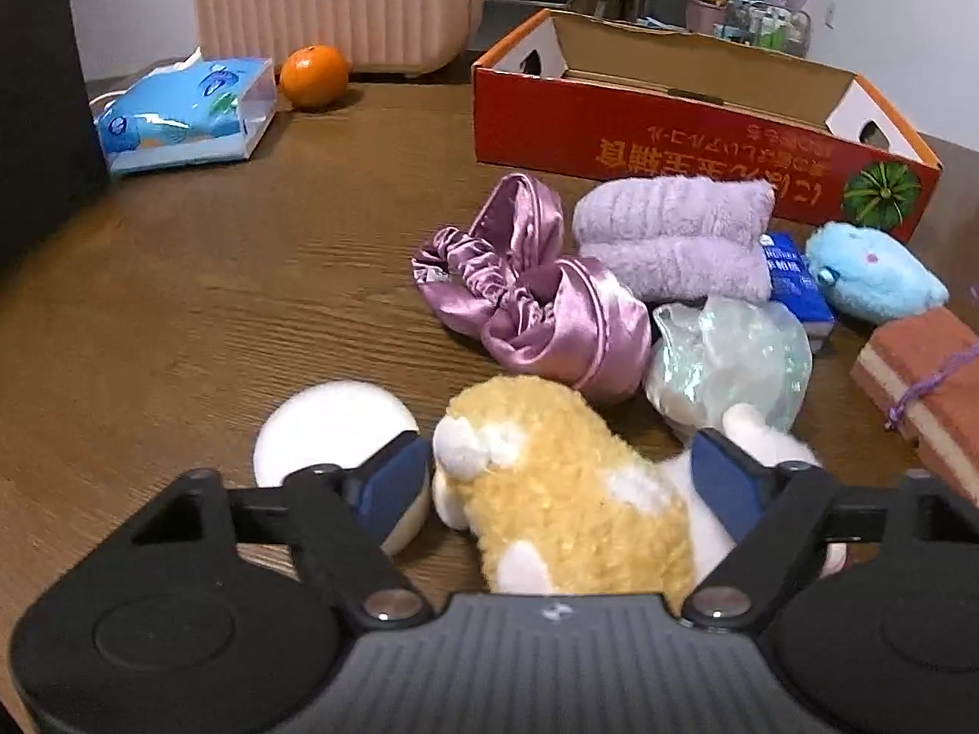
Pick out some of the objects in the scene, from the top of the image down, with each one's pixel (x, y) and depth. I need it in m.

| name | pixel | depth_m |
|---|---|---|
| orange fruit | [314, 77] | 0.436 |
| red cardboard box | [563, 92] | 0.345 |
| blue tissue pack | [199, 111] | 0.345 |
| lavender folded towel | [663, 239] | 0.227 |
| blue plush toy | [866, 274] | 0.269 |
| purple satin scrunchie | [504, 282] | 0.236 |
| blue tissue pack | [793, 285] | 0.268 |
| yellow plush toy | [553, 501] | 0.141 |

